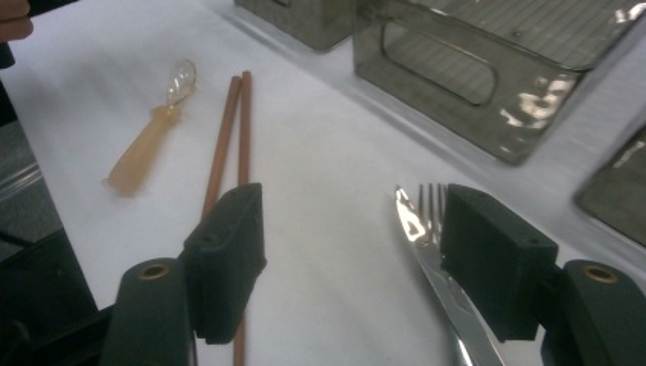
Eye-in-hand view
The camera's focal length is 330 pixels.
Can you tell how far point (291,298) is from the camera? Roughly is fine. About 18 centimeters.
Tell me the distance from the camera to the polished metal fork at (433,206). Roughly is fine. About 20 centimeters.
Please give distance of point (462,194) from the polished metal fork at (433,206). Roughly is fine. About 12 centimeters.
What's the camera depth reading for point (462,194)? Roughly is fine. About 9 centimeters.
